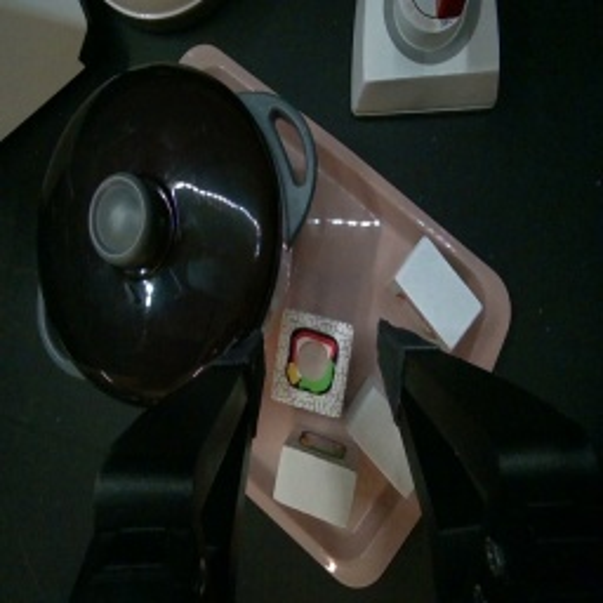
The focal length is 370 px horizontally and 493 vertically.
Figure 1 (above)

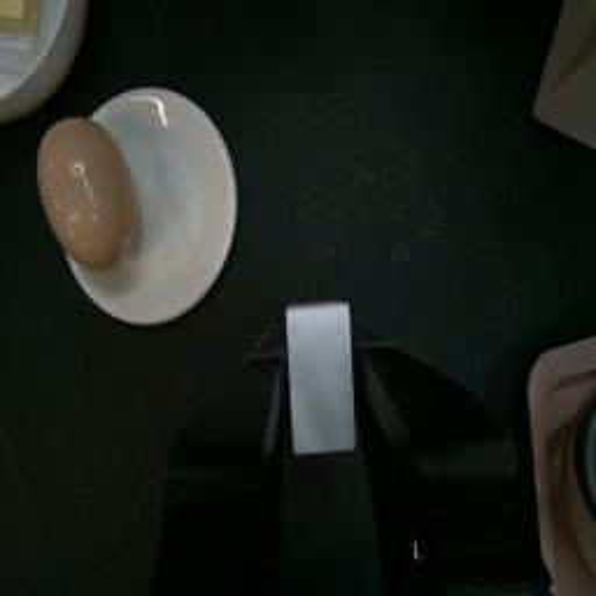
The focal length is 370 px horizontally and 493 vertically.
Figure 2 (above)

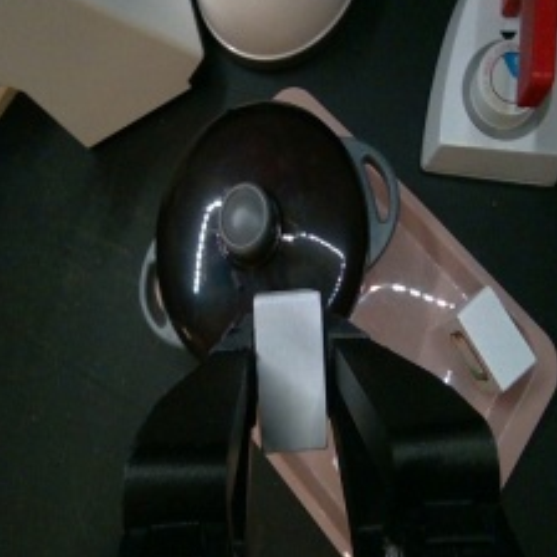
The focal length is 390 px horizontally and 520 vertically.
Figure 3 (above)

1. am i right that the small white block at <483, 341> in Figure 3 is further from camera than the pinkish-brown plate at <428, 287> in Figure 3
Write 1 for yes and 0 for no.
0
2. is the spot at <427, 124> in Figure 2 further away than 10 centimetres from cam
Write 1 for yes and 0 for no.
1
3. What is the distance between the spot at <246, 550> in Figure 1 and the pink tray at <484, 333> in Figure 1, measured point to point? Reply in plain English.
About 16.8 centimetres.
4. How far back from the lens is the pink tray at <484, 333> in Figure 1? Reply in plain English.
Somewhere near 19.6 centimetres.
